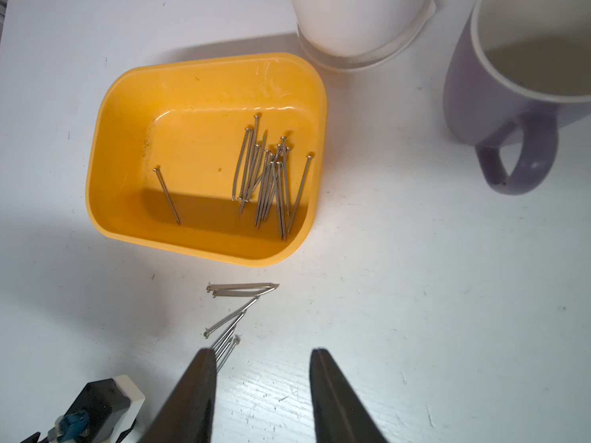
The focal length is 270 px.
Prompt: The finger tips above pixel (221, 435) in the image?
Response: Yes

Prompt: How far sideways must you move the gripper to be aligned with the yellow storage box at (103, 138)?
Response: 17.2cm left

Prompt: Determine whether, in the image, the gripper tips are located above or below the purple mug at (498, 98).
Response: Below

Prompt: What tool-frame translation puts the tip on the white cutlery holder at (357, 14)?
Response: 6.8cm right, then 11.9cm up, then 16.9cm forward

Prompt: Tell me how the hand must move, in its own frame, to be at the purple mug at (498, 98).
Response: 12.4cm right, then 7.4cm up, then 8.9cm forward

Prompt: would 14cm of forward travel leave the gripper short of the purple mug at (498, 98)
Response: No

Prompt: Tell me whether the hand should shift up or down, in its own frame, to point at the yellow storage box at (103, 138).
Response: Up

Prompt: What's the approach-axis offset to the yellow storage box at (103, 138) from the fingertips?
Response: 22.7cm

